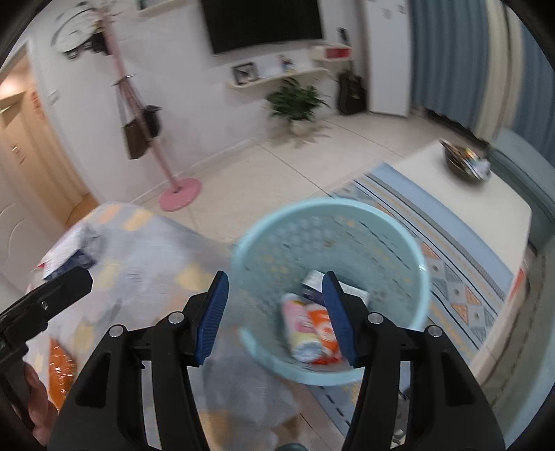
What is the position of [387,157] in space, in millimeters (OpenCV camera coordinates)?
(872, -539, 1463)

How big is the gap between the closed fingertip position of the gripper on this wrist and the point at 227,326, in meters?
0.08

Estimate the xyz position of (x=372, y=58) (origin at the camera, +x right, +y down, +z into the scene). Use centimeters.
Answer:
(96.7, -169.3, 150.7)

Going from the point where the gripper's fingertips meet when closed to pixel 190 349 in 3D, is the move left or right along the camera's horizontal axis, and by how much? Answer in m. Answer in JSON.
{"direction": "left", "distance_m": 0.031}

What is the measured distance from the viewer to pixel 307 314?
1.178 ft

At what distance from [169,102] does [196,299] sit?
1.66 metres

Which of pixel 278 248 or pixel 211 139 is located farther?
pixel 211 139

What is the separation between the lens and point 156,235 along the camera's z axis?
226 millimetres

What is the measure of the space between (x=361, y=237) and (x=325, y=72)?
6.785ft

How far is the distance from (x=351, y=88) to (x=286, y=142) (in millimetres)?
1025

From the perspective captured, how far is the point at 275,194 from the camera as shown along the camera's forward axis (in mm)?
1347

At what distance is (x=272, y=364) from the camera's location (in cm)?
18.7

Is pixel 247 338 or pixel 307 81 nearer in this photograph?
pixel 247 338

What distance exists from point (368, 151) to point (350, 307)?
1.74m

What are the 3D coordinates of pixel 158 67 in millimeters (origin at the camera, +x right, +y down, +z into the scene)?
(-833, -1111, 1008)

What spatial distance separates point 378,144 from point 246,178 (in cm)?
115.2

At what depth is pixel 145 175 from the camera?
1.47m

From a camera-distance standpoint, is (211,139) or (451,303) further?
(211,139)

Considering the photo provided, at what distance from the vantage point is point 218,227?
1242mm

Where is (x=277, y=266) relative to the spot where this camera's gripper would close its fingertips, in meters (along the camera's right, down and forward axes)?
(0.000, 0.035, 0.245)

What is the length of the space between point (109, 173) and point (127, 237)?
1.59 metres

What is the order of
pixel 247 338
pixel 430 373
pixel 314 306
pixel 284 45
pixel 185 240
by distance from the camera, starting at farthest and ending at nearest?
1. pixel 284 45
2. pixel 314 306
3. pixel 185 240
4. pixel 247 338
5. pixel 430 373

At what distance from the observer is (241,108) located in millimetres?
1564

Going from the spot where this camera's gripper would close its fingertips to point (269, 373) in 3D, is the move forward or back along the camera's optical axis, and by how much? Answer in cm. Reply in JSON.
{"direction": "forward", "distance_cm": 5.1}

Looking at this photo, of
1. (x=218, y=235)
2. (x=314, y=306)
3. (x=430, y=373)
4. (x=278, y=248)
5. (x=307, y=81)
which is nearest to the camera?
(x=430, y=373)

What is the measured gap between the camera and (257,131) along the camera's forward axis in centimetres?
177.3

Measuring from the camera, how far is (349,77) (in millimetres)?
1773
